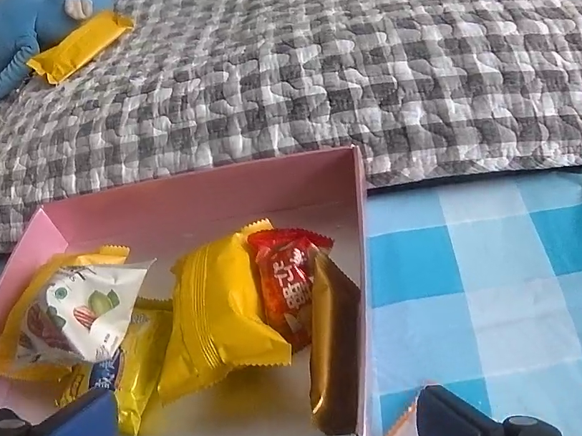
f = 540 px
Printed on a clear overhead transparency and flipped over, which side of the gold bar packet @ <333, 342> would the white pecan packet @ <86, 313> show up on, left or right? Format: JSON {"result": "right"}
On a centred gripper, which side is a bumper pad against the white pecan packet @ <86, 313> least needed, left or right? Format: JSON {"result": "right"}
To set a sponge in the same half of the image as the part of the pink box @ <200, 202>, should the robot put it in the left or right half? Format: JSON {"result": "left"}
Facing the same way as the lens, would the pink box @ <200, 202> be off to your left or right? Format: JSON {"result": "left"}
